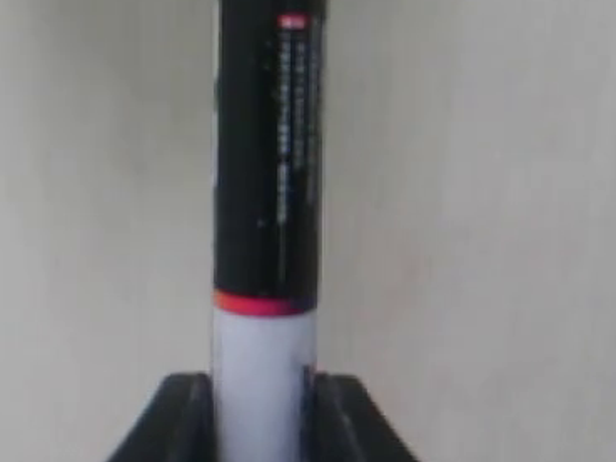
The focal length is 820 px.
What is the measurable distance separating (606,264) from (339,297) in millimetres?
46

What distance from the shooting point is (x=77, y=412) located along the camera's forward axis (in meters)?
0.178

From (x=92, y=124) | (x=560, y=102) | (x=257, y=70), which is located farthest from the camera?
(x=92, y=124)

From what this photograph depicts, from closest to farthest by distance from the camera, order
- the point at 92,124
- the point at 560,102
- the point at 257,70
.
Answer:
1. the point at 257,70
2. the point at 560,102
3. the point at 92,124

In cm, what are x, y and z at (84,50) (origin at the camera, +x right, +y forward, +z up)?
(-4.5, 16.4, 3.6)

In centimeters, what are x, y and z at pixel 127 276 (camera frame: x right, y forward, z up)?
(-3.7, 16.9, -0.9)

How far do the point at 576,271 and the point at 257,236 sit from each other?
0.214ft

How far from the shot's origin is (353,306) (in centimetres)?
15.4

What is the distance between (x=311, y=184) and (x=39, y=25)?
0.306 feet

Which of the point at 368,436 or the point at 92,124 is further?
the point at 92,124

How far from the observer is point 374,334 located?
15.3 centimetres

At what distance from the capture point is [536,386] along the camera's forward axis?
0.478ft

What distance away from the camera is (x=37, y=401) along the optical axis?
0.181 meters

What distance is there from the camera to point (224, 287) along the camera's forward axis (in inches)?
4.10

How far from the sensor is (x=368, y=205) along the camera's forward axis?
0.150 m

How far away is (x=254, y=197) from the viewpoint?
0.099m

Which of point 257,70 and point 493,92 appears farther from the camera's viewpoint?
point 493,92

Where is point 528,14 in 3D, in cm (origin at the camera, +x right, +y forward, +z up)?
(3.6, 13.6, 3.5)

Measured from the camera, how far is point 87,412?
17.7 cm

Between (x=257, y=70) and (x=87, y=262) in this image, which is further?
(x=87, y=262)

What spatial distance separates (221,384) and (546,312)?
0.210 feet

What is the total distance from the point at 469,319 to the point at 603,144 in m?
0.037
